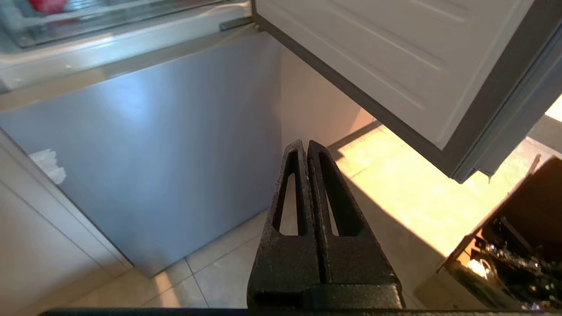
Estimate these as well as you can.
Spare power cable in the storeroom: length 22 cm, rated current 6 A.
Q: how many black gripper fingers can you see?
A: Two
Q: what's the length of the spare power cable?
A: The spare power cable is 22 cm long.
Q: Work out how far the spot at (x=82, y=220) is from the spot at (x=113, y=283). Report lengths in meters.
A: 0.384 m
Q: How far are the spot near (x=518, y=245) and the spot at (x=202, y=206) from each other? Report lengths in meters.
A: 1.184 m
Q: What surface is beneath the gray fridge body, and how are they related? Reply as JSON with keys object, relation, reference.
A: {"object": "fridge body", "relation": "on", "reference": "tiled floor"}
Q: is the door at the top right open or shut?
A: Open
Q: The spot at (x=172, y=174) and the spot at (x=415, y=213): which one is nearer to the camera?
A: The spot at (x=172, y=174)
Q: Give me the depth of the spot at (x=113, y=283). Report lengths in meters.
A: 1.063 m
